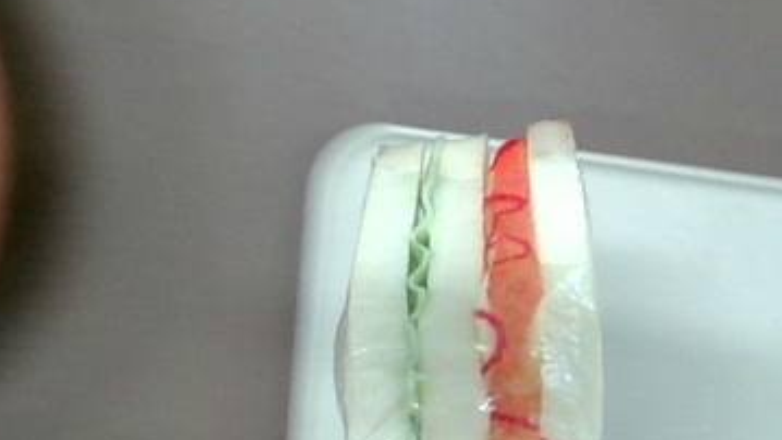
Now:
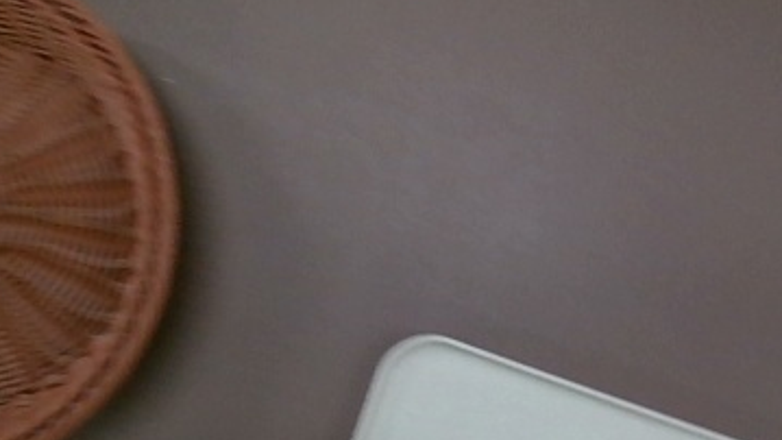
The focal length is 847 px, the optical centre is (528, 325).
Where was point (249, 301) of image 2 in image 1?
[132, 135]
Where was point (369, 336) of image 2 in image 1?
[295, 147]
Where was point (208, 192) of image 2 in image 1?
[36, 1]
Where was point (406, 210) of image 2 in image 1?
out of view
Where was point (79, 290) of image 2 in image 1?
out of view
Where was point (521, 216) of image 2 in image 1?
out of view
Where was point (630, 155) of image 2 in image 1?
out of view
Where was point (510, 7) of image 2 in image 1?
out of view
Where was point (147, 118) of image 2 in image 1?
out of view
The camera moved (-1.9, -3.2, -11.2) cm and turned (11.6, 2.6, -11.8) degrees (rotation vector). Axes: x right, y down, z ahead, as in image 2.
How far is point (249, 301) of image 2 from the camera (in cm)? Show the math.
Match in image 1: (132, 135)
Lens distortion: small
With the camera's turn undone = (132, 135) rotated by (-11.6, -2.6, 11.8) degrees = (128, 227)
Shift in x = 128 − 249 = -121 px
Pixels from centre = 128 − 528 = -400 px
Depth = (focal length × move right − pixels from centre × move ahead) / shift = (847 × (-1.9) − (-400) × (-11.2)) / (-121) = (-1609.3 − 4480) / (-121) = -6089.3 / (-121) = 50.3 cm
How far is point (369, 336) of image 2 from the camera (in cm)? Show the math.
Match in image 1: (295, 147)
Lens distortion: small
With the camera's turn undone = (295, 147) rotated by (-11.6, -2.6, 11.8) degrees = (284, 272)
Shift in x = 284 − 369 = -85 px
Pixels from centre = 284 − 528 = -244 px
Depth = (focal length × move right − pixels from centre × move ahead) / shift = (847 × (-1.9) − (-244) × (-11.2)) / (-85) = (-1609.3 − 2732.8) / (-85) = -4342.1 / (-85) = 51.1 cm
